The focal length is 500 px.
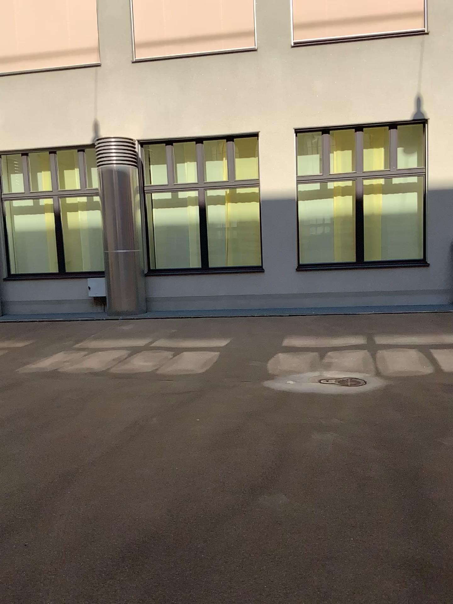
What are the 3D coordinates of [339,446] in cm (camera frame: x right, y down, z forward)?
(80, 104, 359)

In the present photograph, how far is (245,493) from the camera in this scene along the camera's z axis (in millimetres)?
2898

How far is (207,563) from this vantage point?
224 cm

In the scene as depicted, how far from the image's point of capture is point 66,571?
223 cm

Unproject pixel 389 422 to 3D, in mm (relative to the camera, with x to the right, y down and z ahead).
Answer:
(1290, 974, 4012)

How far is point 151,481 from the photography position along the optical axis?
3102 mm

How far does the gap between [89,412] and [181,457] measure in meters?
1.43

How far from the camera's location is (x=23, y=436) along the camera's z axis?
4000mm

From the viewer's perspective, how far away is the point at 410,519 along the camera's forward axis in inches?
101

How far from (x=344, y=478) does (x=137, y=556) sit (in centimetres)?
135

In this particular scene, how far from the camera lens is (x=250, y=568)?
7.20 feet

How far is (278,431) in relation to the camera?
12.9ft

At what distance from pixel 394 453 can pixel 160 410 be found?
208cm

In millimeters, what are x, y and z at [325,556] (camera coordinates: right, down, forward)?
(442, 1155, 2266)

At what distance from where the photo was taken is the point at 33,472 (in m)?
3.33
